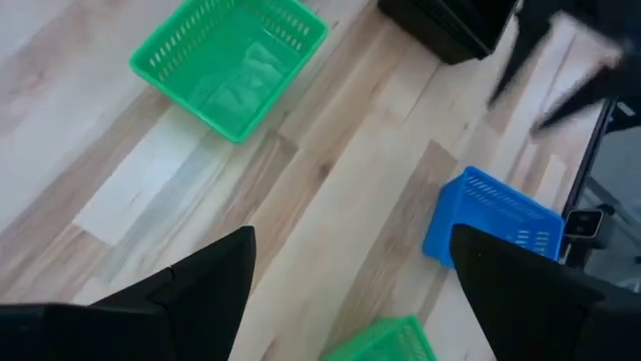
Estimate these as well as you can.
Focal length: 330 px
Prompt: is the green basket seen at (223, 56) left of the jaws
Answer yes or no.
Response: Yes

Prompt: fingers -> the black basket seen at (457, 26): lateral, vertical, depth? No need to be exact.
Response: Looks like 14 centimeters to the right, 10 centimeters up and 32 centimeters forward.

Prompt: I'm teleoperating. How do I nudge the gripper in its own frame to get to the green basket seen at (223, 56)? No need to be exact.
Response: In the tool frame, the offset from the fingertips to the green basket seen at (223, 56) is 12 centimeters to the left, 7 centimeters up and 28 centimeters forward.

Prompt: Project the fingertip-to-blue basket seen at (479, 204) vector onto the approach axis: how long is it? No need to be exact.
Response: The blue basket seen at (479, 204) is 29 centimeters ahead.

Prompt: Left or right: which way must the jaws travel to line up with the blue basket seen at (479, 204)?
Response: Hmm, right.

